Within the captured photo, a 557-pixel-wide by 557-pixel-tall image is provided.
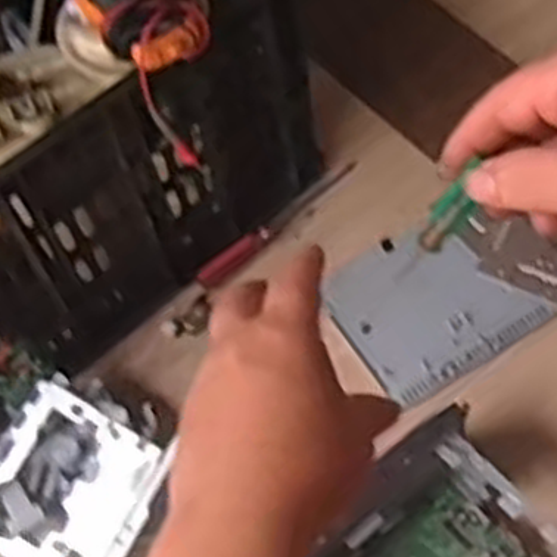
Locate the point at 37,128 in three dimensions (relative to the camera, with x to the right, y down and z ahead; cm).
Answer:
(-19.1, -11.9, 85.9)

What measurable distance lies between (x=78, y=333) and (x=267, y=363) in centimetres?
60.5

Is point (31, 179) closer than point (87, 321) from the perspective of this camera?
Yes

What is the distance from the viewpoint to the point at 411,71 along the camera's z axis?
1.182 m

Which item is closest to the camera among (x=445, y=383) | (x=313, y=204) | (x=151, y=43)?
(x=151, y=43)

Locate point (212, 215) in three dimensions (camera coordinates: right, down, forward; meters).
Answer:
(-0.062, -0.059, 1.009)

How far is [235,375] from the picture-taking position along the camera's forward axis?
41.6cm

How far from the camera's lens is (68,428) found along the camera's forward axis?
92.9 centimetres

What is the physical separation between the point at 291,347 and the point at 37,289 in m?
0.522

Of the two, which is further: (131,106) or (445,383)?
(445,383)

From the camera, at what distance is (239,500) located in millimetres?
366

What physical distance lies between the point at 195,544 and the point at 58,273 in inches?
22.31

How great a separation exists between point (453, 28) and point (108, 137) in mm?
518

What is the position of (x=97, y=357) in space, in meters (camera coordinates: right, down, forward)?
(-0.170, 0.074, 1.009)

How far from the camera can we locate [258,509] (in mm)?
362

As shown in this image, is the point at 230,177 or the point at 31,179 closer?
the point at 31,179

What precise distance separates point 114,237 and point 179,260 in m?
0.097

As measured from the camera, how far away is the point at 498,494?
0.805 meters

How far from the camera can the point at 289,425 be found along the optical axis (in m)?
0.385

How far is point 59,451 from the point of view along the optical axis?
0.925 m

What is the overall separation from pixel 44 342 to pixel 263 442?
610 mm

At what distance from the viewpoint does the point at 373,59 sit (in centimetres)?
121.0

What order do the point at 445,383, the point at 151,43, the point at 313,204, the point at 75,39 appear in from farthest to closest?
1. the point at 313,204
2. the point at 445,383
3. the point at 75,39
4. the point at 151,43
